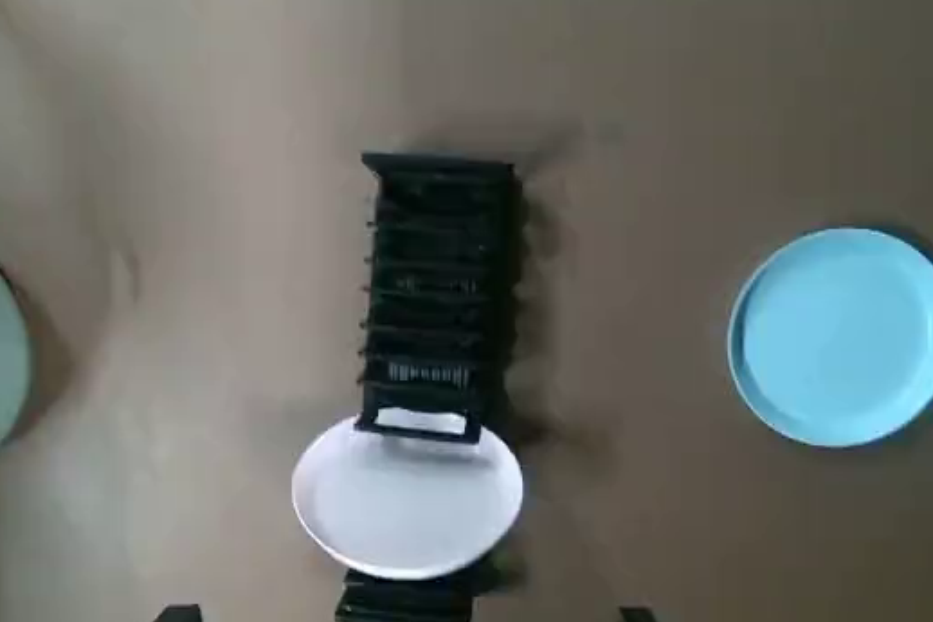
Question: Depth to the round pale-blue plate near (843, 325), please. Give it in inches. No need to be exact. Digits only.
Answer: 24

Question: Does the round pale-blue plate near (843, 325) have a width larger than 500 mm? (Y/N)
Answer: N

